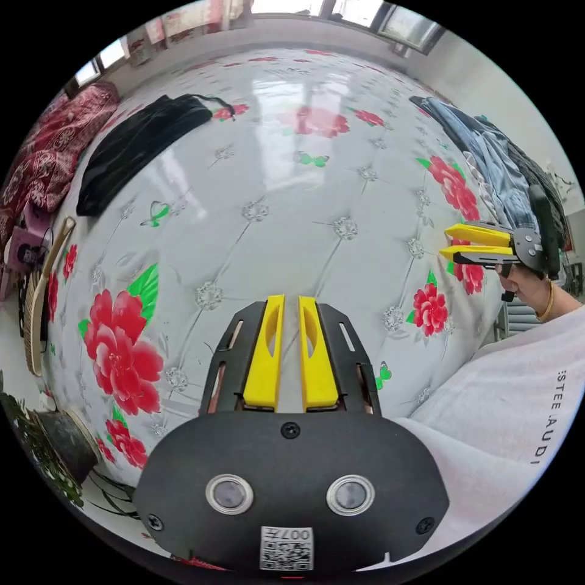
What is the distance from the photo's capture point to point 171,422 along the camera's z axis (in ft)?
0.569

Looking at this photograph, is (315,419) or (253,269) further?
(253,269)

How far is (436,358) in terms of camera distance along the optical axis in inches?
8.48

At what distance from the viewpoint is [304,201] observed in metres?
0.220

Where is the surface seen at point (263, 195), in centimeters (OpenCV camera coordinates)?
(-4.6, -14.3, 21.5)

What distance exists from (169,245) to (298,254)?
0.183 metres

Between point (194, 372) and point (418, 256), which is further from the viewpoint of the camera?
point (418, 256)

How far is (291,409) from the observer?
0.195 metres

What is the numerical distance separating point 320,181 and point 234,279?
19.3cm

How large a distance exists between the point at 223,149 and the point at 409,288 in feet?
1.268

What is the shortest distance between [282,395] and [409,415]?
8.29 inches

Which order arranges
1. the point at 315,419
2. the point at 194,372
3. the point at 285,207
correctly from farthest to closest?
the point at 285,207
the point at 194,372
the point at 315,419

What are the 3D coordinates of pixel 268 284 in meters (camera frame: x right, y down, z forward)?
(-0.034, -0.015, 0.206)

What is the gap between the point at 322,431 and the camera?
4.6 cm

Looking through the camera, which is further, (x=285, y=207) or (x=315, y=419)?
(x=285, y=207)

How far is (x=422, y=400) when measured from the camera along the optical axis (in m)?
0.205

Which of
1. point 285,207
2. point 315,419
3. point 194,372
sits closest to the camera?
point 315,419

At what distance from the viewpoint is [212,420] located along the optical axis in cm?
4.6

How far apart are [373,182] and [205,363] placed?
375mm

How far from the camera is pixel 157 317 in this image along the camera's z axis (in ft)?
0.610

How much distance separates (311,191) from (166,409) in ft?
1.268

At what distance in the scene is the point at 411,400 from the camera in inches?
8.00

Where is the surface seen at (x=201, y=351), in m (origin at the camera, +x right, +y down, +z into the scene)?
(-0.119, 0.069, 0.190)
